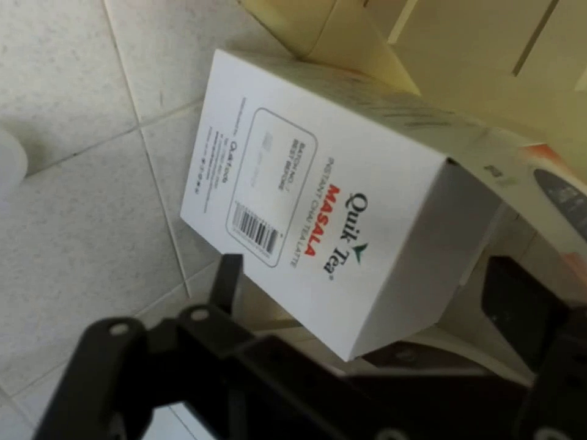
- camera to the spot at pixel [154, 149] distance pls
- ~22.7 centimeters
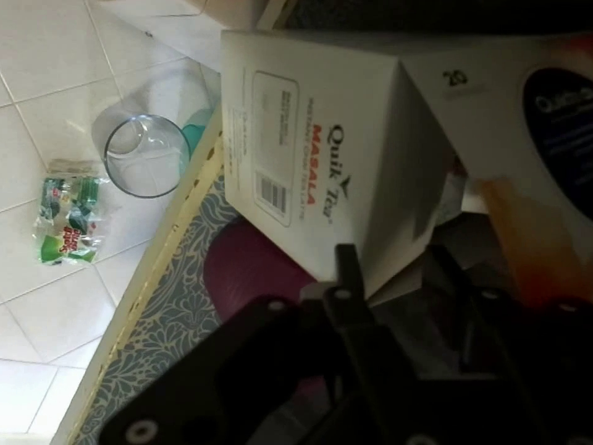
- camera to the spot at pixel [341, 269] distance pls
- ~14.6 centimeters
